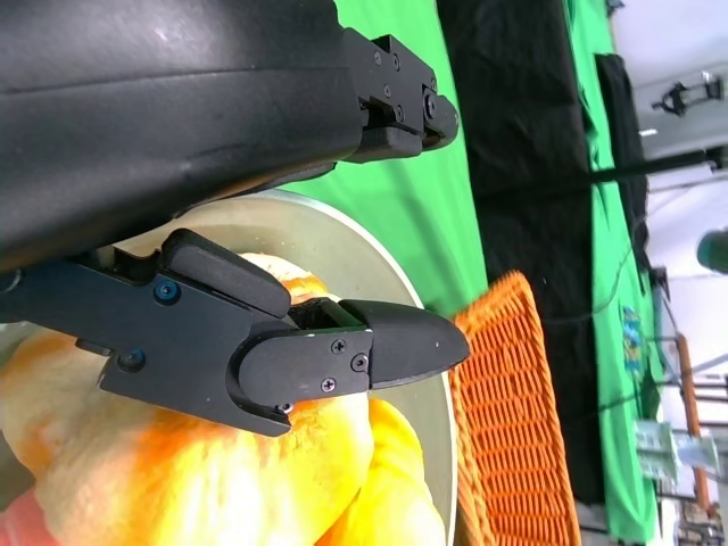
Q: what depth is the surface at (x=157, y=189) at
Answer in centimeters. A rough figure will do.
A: 6 cm
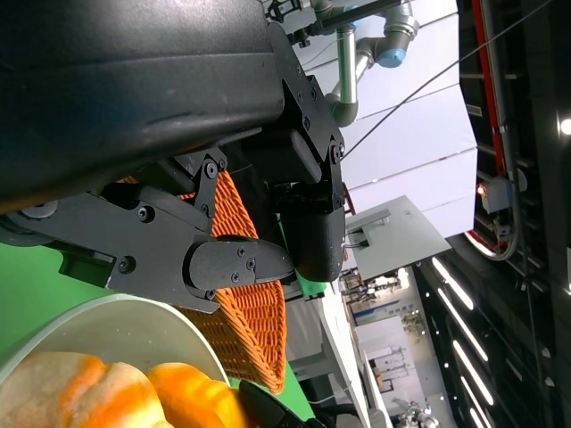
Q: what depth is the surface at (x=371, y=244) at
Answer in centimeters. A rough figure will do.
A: 142 cm
